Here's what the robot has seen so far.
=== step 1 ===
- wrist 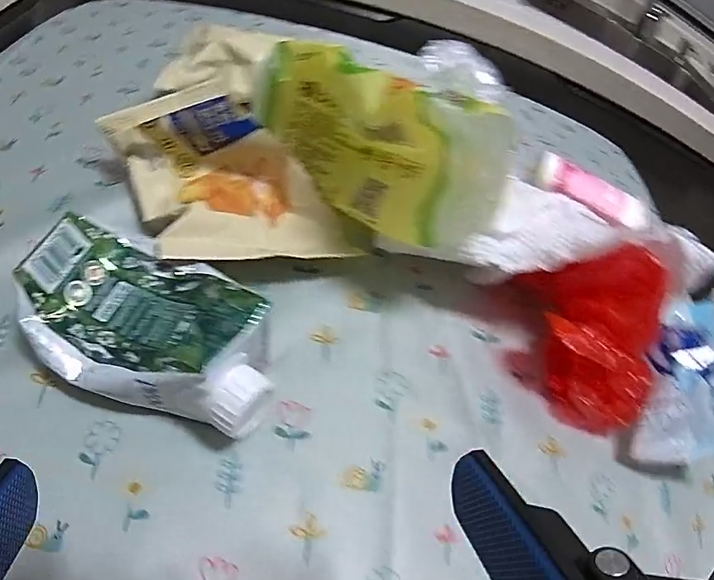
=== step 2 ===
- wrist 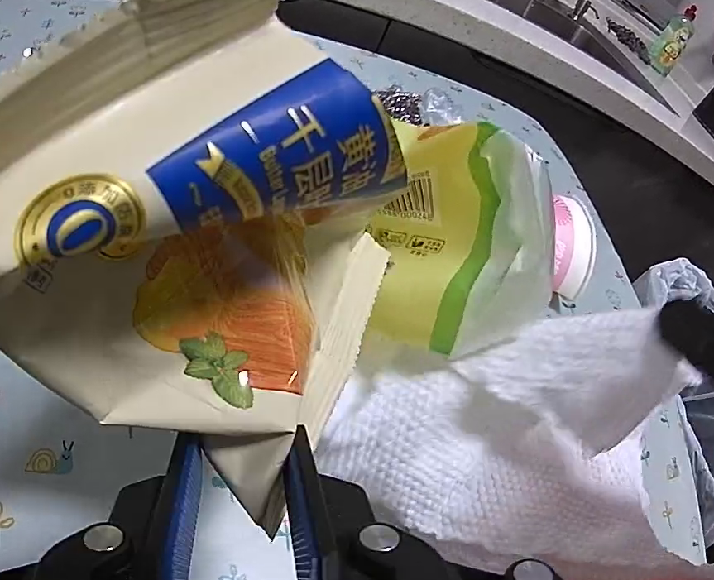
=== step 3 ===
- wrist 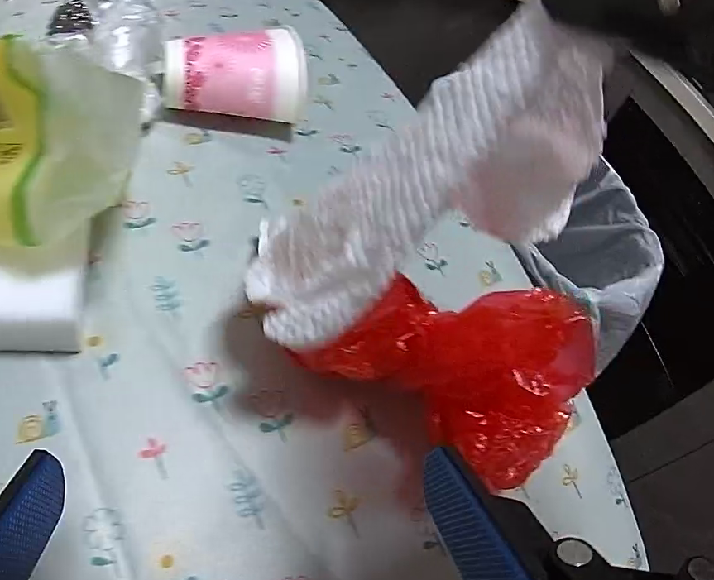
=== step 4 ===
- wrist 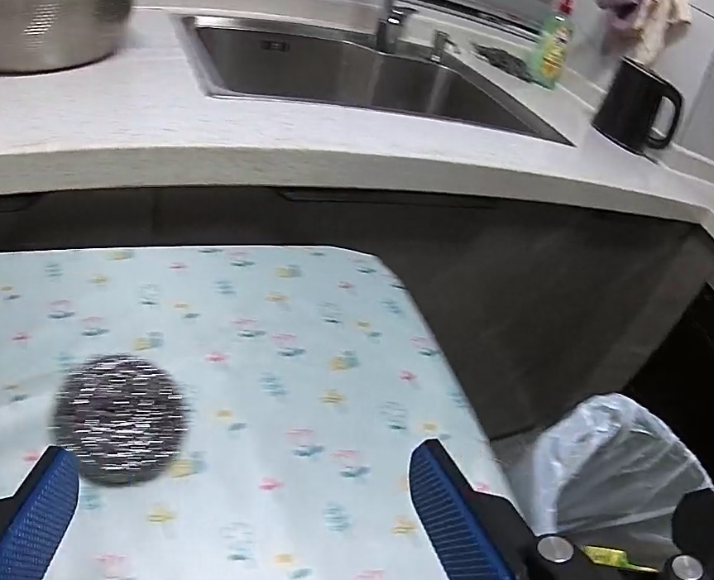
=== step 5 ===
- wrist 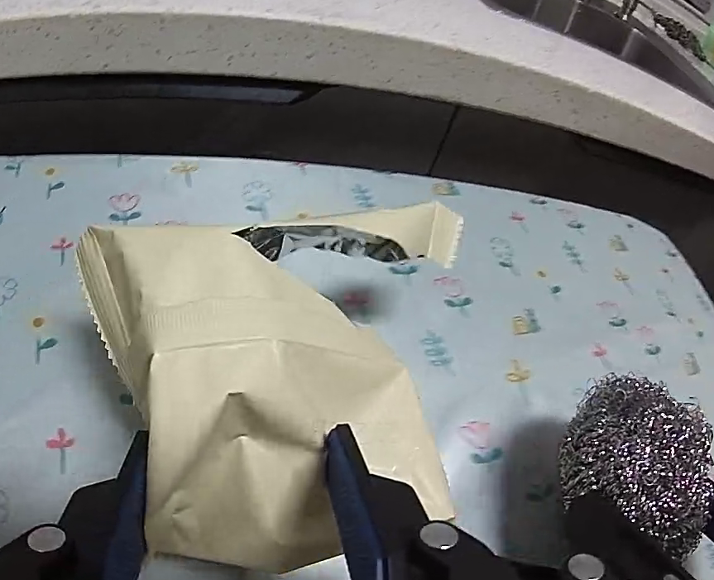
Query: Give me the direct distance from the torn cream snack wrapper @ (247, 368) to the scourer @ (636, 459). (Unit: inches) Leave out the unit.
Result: 5
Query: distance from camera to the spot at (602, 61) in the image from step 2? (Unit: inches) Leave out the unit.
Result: 37
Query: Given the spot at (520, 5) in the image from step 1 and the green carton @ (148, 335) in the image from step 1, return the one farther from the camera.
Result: spot at (520, 5) in the image from step 1
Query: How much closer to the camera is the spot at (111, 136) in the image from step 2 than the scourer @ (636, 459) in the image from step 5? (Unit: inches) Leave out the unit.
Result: 3
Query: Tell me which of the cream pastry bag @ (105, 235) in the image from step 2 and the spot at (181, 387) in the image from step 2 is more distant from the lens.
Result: spot at (181, 387) in the image from step 2
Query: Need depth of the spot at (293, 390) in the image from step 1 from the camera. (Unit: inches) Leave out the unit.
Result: 9
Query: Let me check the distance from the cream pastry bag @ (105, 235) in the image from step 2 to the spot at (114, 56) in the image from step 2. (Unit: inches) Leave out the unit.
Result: 1
